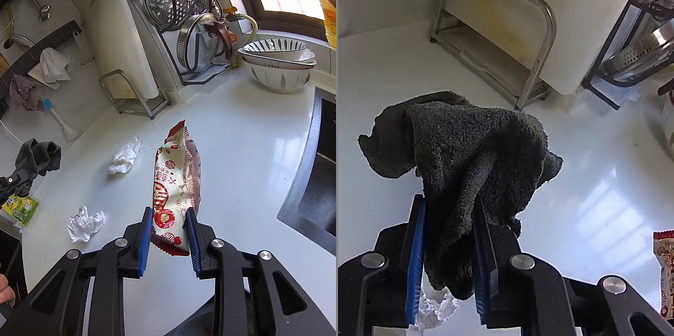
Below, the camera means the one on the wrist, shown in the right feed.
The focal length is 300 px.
Q: Pixel (669, 149) farther than the dark grey cloth seen at (472, 153) by?
A. 17.2 in
B. 12.0 in
A: A
Q: What is the true 3D distance from the dark grey cloth seen at (472, 153) to pixel (557, 204)?
A. 10.8 in
B. 21.5 in
A: A
Q: Determine whether pixel (339, 95) or pixel (628, 159) is closer to the camera.
A. pixel (628, 159)
B. pixel (339, 95)
A: B
Q: Does pixel (531, 149) fall at a range of less than 3 in from the camera?
A. Yes
B. No
A: B
Q: What's the z-distance of pixel (559, 45) from the camera?
A. 65.6 in
B. 6.7 in
C. 30.7 in
D. 14.3 in
A: D
